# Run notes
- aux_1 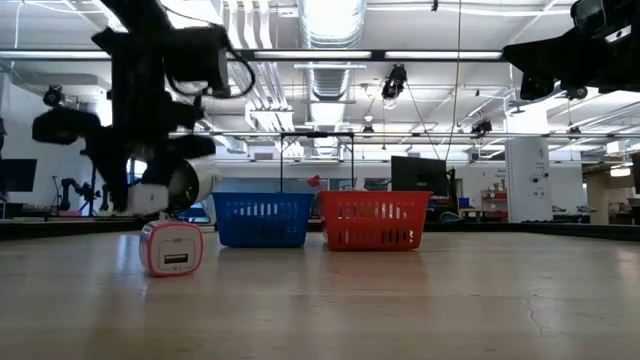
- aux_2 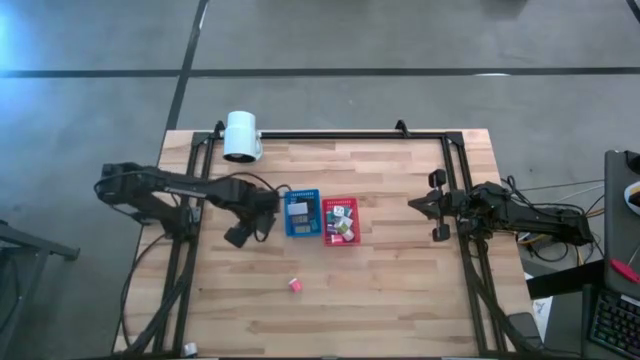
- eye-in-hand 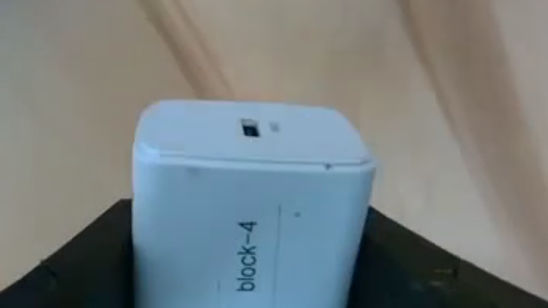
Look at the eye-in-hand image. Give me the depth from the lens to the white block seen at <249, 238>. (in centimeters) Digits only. 8.0
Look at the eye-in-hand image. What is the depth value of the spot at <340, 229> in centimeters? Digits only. 8.1
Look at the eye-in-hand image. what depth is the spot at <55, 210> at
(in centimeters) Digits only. 14.0
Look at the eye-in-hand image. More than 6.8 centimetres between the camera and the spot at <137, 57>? Yes
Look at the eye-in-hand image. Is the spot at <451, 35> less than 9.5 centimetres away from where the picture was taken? No
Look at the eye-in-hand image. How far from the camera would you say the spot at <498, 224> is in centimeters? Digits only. 15.7
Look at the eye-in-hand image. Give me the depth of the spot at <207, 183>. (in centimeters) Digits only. 7.5
